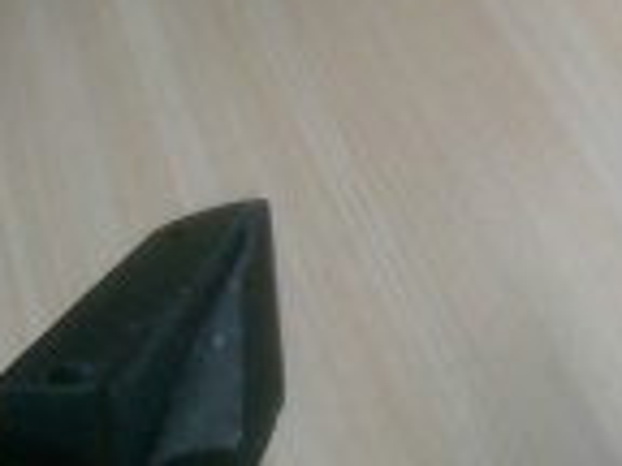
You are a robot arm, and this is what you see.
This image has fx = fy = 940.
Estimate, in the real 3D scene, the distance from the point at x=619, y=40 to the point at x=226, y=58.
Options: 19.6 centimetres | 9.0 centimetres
9.0 centimetres
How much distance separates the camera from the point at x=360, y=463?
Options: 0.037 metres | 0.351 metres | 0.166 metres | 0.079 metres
0.166 metres
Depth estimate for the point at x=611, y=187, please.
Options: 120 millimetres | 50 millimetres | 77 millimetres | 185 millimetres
185 millimetres
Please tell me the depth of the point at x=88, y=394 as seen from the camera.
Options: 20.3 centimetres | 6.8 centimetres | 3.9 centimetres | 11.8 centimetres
6.8 centimetres
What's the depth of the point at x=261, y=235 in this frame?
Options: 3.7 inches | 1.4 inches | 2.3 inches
3.7 inches
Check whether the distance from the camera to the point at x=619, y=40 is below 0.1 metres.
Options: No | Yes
No
